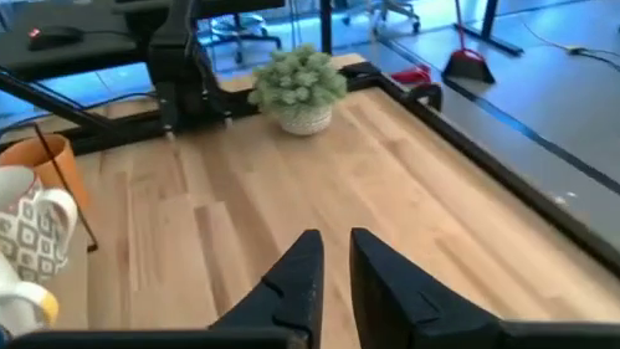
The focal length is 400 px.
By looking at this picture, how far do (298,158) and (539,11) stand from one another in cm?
406.8

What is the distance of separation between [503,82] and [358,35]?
53.98 inches

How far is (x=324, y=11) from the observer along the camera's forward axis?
9.073ft

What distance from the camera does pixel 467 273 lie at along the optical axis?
1.470 ft

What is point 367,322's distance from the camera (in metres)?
0.085

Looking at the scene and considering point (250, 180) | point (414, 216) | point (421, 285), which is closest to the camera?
point (421, 285)

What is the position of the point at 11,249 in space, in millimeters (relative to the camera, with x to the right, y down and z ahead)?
(-272, 68, 356)

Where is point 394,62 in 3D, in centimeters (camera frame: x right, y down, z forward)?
(64.5, -85.6, 310.5)

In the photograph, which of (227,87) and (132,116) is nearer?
(132,116)

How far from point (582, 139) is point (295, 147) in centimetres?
209.6

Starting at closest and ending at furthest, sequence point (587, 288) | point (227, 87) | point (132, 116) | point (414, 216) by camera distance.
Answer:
point (587, 288), point (414, 216), point (132, 116), point (227, 87)

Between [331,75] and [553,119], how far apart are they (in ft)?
7.184

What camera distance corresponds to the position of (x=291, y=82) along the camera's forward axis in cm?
60.9

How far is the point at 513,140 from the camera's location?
2184 millimetres

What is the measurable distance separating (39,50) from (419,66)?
2.532 meters

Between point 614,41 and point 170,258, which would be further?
point 614,41

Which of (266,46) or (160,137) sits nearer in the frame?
(160,137)

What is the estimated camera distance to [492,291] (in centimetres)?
42.9

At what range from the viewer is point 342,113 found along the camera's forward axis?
2.451 feet

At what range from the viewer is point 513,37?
3336 millimetres

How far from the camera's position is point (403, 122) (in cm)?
71.1

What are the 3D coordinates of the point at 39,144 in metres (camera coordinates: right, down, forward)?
(-0.369, -0.041, 0.536)

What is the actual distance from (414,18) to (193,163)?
3437 mm
